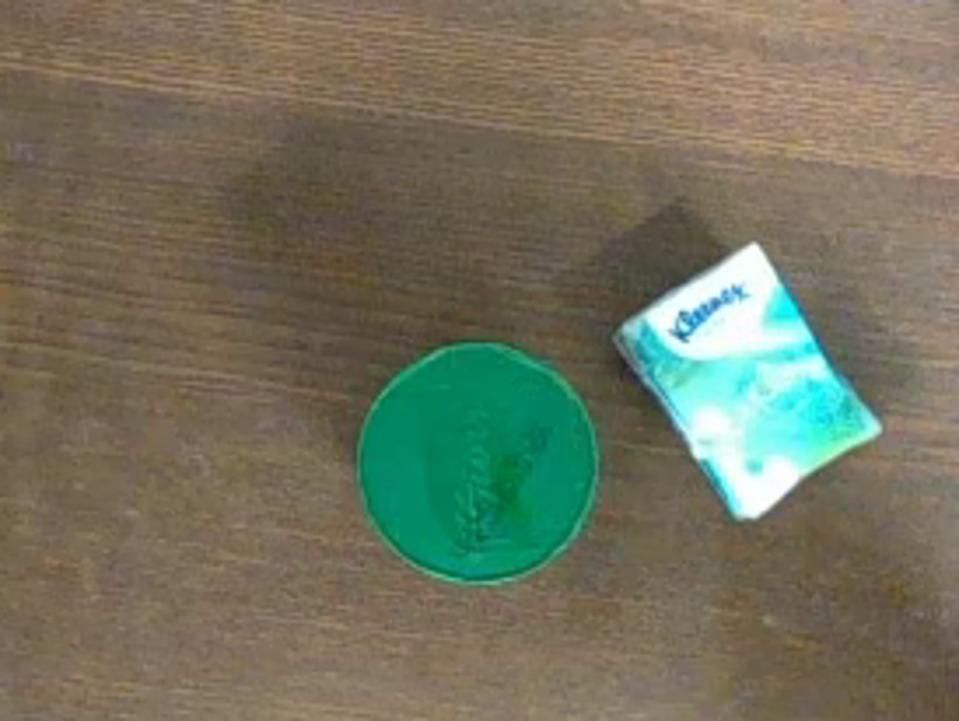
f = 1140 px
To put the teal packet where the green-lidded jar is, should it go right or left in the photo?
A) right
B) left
B
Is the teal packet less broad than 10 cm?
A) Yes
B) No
A
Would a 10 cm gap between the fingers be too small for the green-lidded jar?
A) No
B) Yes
A
